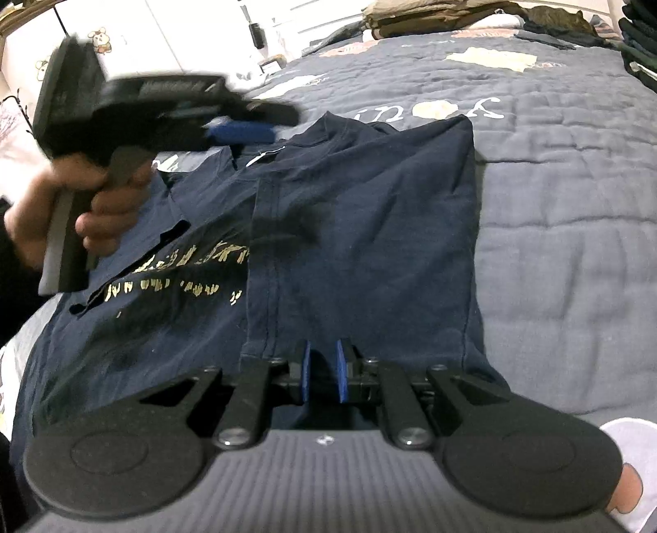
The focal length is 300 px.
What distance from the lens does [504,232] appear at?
0.168 metres

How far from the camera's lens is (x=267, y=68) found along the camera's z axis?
1519mm

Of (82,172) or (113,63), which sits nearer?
(82,172)

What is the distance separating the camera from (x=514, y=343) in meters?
0.123

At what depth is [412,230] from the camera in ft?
0.532

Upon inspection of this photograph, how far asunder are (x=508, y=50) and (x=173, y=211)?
2.664 ft

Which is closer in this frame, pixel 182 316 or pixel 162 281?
pixel 182 316

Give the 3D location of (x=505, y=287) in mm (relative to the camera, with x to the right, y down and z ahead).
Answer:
(98, 7, 144)

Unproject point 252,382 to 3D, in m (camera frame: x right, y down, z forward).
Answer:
(-0.020, 0.030, 0.079)

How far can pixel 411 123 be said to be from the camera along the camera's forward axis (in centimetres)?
30.2

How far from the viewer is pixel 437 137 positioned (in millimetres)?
211

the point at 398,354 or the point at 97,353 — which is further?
the point at 97,353

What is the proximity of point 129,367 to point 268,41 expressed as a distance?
2036 mm

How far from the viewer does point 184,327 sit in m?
0.197

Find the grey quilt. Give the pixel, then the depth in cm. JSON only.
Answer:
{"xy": [554, 213], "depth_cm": 16.2}

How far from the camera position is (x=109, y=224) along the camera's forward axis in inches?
6.29

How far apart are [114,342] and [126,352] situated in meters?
0.027

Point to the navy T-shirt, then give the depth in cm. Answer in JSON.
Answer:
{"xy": [361, 229], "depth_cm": 16.8}

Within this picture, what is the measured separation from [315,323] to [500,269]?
107mm
